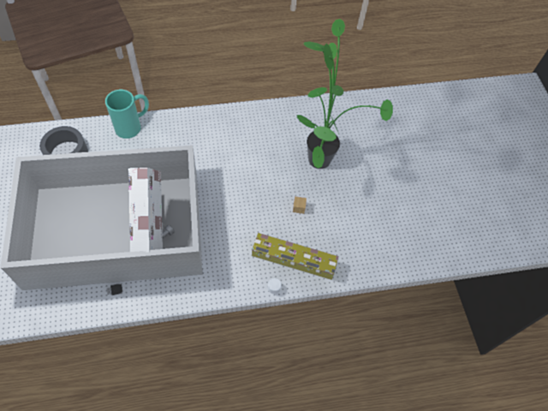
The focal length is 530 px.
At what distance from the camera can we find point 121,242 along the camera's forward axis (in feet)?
3.859

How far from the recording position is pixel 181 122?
1357 mm

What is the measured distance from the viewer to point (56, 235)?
1176mm

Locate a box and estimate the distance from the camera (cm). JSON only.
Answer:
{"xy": [294, 256], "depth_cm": 114.8}

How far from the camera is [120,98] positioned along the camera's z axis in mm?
1284

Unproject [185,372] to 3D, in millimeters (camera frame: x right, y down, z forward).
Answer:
(-324, 612, 1934)

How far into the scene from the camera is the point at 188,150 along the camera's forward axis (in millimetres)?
1168

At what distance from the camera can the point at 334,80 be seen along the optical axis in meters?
1.077

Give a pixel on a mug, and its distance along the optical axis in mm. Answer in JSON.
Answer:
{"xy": [128, 116], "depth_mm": 1256}

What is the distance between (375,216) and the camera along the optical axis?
125.0cm

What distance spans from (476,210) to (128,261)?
80.9 cm

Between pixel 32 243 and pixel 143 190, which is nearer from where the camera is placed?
pixel 143 190

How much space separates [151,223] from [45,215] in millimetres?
308

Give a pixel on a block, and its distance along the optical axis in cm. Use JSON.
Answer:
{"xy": [299, 205], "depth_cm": 122.1}

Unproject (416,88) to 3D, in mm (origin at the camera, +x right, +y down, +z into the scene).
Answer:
(388, -318, 1457)

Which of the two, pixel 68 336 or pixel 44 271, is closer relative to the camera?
pixel 44 271

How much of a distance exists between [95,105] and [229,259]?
65.34 inches

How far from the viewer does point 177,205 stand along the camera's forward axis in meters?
1.231

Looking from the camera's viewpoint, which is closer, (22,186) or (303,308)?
(22,186)

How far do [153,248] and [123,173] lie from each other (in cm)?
24.4
